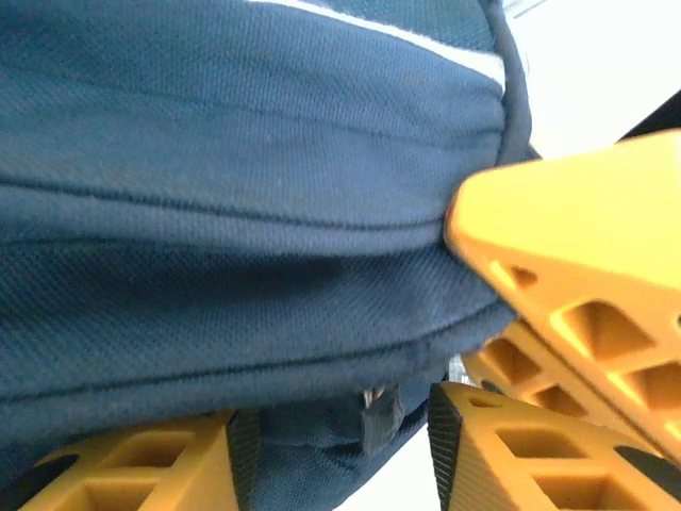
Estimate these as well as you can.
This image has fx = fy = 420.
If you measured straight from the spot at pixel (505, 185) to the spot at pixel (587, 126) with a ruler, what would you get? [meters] 0.590 meters
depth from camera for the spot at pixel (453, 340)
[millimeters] 67 millimeters
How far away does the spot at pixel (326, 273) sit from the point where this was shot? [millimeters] 65 millimeters
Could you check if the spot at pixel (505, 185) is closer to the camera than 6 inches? Yep
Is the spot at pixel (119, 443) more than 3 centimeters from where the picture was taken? Yep
